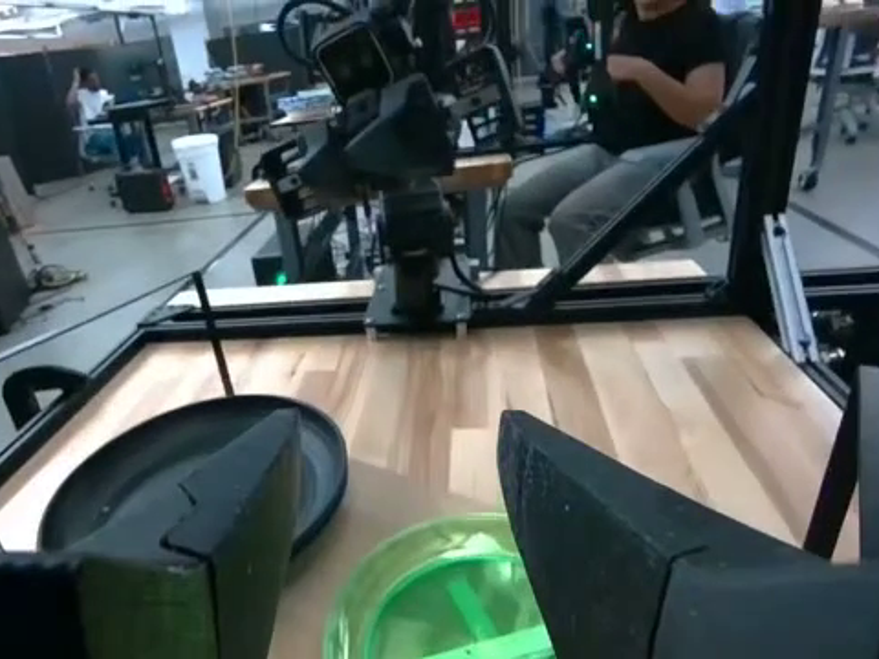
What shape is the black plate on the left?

The black plate is round.

lateral offset of the green plate near [445, 590] from the gripper fingers? Answer in a sentence.

With respect to the gripper tips, the lateral displacement of the green plate near [445, 590] is 4cm right.

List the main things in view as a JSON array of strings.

["gripper jaws", "black plate", "green dish", "wooden tabletop", "robot arm", "black metal frame", "white bucket", "seated people"]

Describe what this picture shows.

A gripper's dark jaws reach over a wooden tabletop with a black plate and a green dish on it, while another robot arm stands at the far edge and people sit in the workshop behind.

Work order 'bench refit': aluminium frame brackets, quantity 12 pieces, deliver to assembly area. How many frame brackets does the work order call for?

The work order calls for 12 pieces.

Up or down in my own frame, to aim at the green plate near [445, 590]? Answer in a sentence.

In image space, the end effector points at the green plate near [445, 590] after moving down.

